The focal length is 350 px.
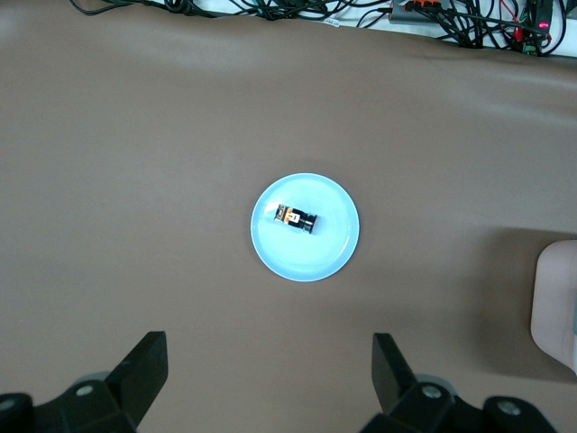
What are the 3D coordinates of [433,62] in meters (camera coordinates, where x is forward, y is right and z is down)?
(0.615, 0.252, -0.280)

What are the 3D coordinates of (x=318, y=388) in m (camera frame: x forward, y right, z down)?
(0.613, 0.048, 0.296)

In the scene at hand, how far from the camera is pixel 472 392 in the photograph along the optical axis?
605mm

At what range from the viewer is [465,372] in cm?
60.6

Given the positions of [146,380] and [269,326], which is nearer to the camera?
[146,380]

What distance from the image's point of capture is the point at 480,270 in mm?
608

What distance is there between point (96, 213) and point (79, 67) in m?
0.270

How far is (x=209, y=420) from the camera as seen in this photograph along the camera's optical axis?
617mm

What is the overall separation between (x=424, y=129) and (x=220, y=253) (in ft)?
1.385

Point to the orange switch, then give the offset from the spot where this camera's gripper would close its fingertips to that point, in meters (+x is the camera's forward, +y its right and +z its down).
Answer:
(297, 217), offset (0.418, 0.020, -0.066)

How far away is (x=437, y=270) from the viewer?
61.0 cm

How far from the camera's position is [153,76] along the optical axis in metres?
0.630

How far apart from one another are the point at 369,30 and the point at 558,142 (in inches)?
15.26

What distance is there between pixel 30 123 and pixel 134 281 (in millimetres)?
350

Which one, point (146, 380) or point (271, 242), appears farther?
point (271, 242)

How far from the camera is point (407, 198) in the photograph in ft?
2.013

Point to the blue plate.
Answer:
[329, 257]

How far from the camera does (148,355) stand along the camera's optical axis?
5.16 inches
